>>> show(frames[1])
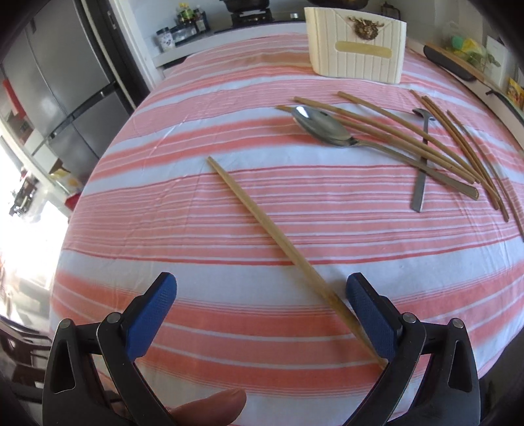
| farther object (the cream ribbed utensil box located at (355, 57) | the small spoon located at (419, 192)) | The cream ribbed utensil box. |
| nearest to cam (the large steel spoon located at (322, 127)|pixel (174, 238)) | Pixel (174, 238). |
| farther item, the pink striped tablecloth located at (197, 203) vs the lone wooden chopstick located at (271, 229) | The pink striped tablecloth. |
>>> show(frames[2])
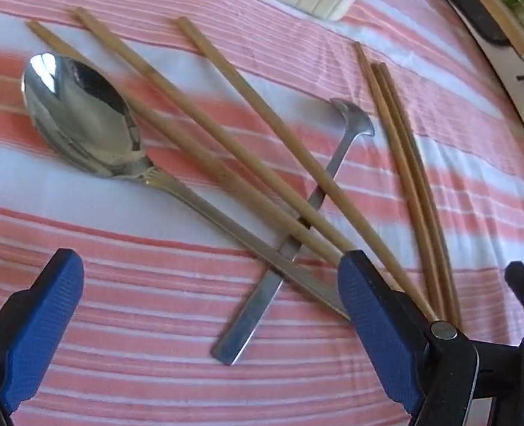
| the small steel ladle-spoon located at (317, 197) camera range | 0.182 m. |
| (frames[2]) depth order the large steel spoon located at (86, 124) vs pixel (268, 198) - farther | Pixel (268, 198). |
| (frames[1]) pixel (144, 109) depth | 0.312 m. |
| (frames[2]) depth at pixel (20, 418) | 0.090 m. |
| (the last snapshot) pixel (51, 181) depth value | 0.127 m. |
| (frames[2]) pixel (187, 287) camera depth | 0.139 m. |
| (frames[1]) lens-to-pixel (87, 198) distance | 0.205 m. |
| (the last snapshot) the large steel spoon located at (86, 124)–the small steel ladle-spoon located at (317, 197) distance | 0.112 m. |
